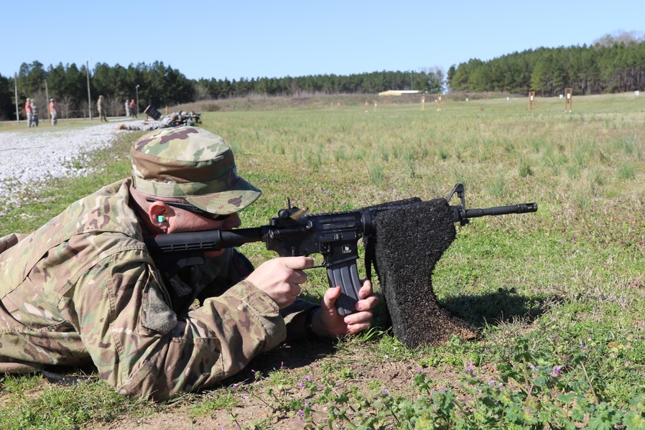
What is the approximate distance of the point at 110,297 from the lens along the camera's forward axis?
2865mm

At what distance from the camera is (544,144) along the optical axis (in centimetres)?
1293

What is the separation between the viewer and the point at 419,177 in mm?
10184

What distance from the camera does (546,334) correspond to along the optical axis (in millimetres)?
3730

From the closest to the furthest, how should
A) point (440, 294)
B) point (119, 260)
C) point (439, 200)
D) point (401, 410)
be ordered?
point (401, 410), point (119, 260), point (439, 200), point (440, 294)

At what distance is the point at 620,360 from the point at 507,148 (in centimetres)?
1009

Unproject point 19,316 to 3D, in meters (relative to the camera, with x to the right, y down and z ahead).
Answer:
(-1.61, 0.54, 3.21)

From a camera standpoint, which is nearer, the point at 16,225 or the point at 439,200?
the point at 439,200

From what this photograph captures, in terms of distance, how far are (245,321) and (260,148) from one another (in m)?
14.4

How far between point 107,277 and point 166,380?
2.07 ft

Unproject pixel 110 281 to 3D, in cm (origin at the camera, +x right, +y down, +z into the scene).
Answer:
(-101, 32, 287)

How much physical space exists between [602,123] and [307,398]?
20.3 metres

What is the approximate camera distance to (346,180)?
10.2 m

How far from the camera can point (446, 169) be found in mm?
10820

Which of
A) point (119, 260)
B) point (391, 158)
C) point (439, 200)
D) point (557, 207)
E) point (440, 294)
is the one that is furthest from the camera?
point (391, 158)

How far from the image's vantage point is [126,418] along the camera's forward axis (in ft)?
10.2

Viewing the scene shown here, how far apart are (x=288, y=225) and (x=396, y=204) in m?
0.78

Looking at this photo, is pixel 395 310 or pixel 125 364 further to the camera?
pixel 395 310

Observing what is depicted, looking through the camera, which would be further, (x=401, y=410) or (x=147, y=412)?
(x=147, y=412)

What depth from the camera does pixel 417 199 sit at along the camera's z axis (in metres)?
3.88

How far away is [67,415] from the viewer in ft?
10.3

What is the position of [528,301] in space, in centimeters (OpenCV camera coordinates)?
(152, 64, 442)

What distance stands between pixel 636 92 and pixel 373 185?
75.2 meters
